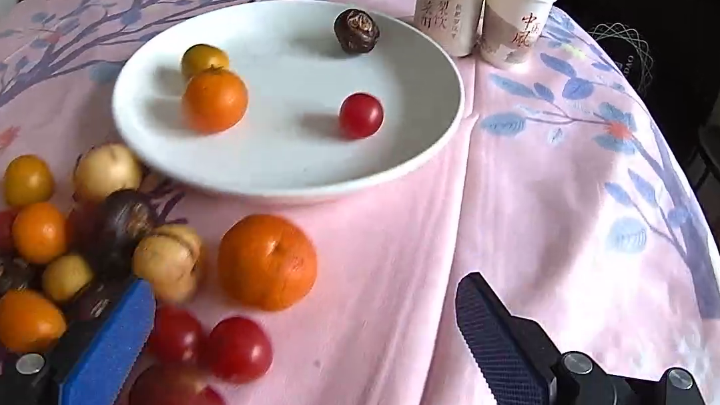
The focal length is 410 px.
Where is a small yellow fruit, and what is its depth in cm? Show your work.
Position in the image: (204, 59)
Edge pixels: (181, 64), (225, 52)
Size in pixels = sqrt((225 - 181)^2 + (64 - 52)^2) = 46 px
Physical size: about 3.5 cm
Depth = focal length * physical size / size in pixels = 410 * 3.5 / 46 = 31.2 cm
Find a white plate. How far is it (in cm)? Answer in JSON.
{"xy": [291, 173], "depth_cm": 25.2}
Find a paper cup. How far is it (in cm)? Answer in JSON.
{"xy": [514, 19], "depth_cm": 31.7}
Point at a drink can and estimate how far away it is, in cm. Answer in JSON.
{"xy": [449, 6], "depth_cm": 33.5}
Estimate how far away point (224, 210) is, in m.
0.237
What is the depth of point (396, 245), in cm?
22.1
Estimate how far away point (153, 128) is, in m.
0.270
